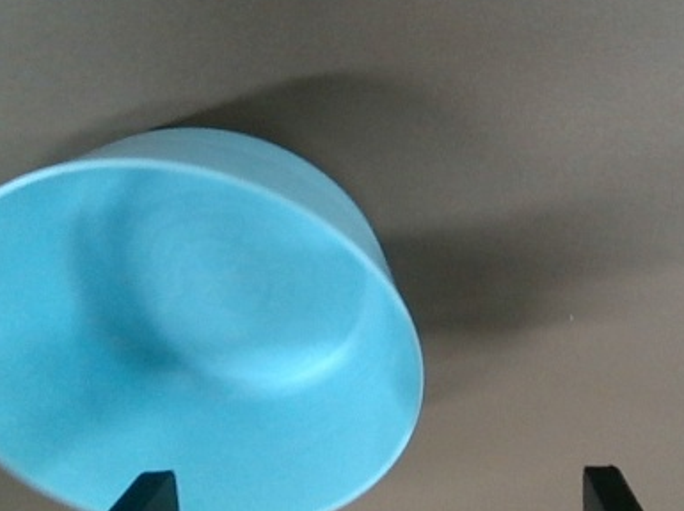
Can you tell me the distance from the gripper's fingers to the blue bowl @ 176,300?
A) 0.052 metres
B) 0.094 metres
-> B) 0.094 metres
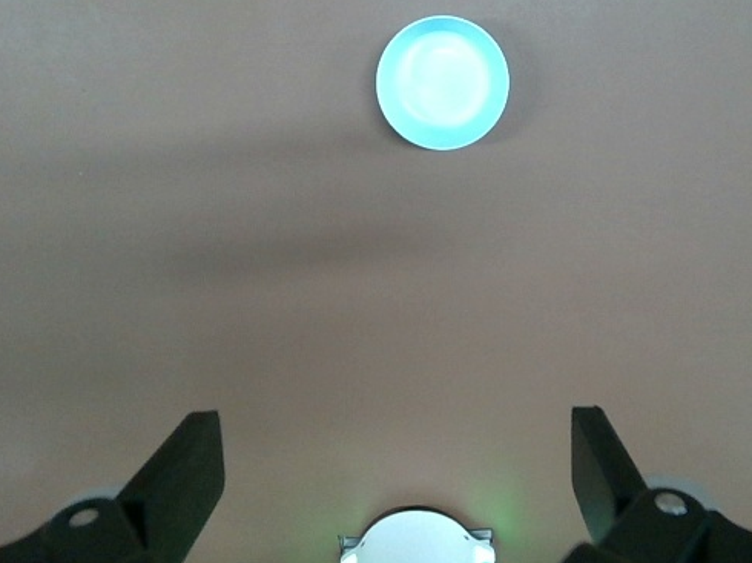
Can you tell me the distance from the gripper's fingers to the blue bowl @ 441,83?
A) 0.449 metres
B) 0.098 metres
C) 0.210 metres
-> A) 0.449 metres
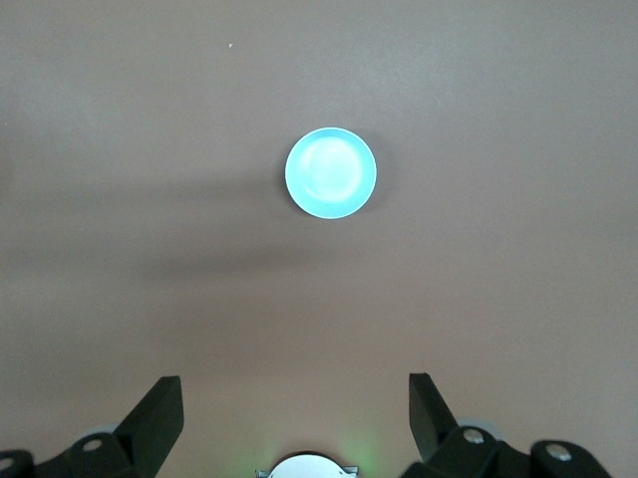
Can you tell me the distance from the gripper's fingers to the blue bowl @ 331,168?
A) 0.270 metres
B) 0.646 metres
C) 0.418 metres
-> C) 0.418 metres
